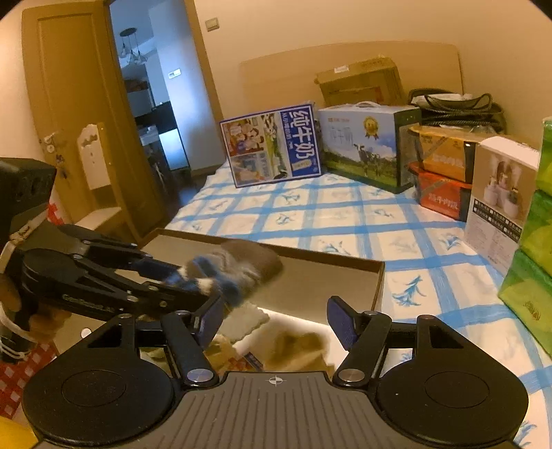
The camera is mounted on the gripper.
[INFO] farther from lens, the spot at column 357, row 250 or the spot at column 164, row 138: The spot at column 164, row 138
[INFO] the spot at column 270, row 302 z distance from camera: 0.335 meters
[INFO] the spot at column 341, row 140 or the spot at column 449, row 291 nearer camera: The spot at column 449, row 291
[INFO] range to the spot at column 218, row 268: 0.204 meters
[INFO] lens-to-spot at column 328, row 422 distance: 0.042 meters
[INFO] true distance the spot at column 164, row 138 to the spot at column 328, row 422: 3.456 meters
